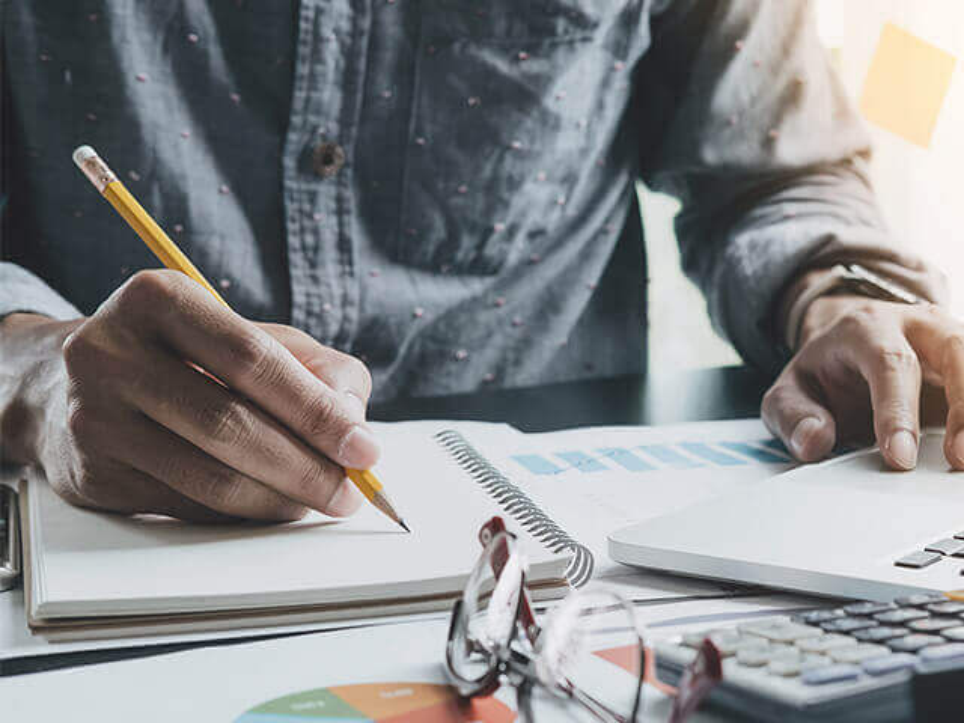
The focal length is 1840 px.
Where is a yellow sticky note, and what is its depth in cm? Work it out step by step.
Location: (906, 85)
Endpoints: (906, 30), (906, 139)
Size in pixels = 139 - 30 = 109 px
True size ~ 8.1 cm
Depth = focal length * true size / size in pixels = 1840 * 8.1 / 109 = 136.7 cm
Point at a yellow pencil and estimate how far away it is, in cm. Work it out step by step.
Location: (193, 273)
Endpoints: (79, 149), (407, 529)
Size in pixels = sqrt((407 - 79)**2 + (529 - 149)**2) = 502 px
True size ~ 17.0 cm
Depth = focal length * true size / size in pixels = 1840 * 17.0 / 502 = 62.3 cm
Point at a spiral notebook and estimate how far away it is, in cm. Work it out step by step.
Location: (294, 553)
Endpoints: (27, 589), (547, 517)
Size in pixels = sqrt((547 - 27)**2 + (589 - 517)**2) = 525 px
True size ~ 15.7 cm
Depth = focal length * true size / size in pixels = 1840 * 15.7 / 525 = 55.0 cm
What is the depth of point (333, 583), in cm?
53.1
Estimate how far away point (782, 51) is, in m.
0.999
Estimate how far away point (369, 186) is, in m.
0.895
